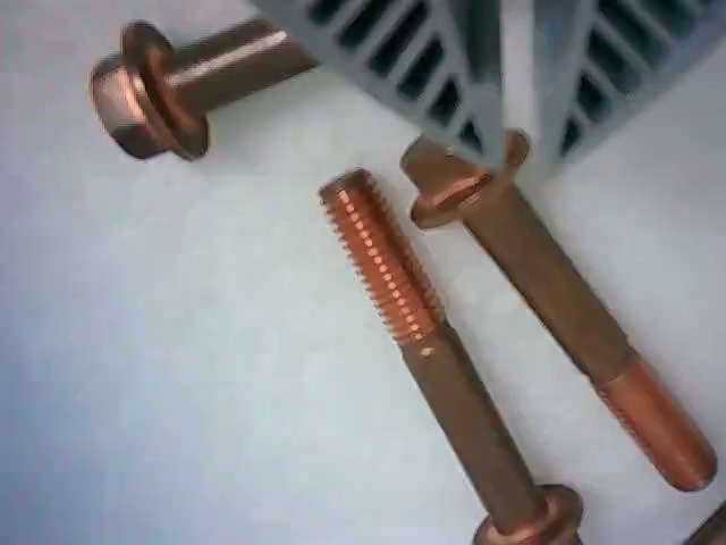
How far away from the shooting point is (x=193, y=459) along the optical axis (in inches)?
6.38

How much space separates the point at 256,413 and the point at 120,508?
0.154 feet

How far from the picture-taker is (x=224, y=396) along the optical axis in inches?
6.51

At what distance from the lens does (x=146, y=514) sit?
0.500 feet

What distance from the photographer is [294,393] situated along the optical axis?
0.16 m

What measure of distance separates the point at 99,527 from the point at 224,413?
0.152 feet

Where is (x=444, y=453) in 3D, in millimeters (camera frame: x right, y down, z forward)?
(25, 55, 155)

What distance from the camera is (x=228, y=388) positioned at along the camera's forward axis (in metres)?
0.17

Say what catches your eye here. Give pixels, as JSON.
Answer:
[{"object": "long copper bolt", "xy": [556, 298]}]

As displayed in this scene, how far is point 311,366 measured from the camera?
164 millimetres

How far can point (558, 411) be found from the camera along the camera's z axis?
0.510 feet

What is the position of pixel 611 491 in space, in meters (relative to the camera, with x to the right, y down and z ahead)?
(0.072, 0.063, 0.148)

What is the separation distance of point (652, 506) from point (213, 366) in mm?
137

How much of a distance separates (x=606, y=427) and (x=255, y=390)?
0.11 meters

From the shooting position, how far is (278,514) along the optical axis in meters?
0.15
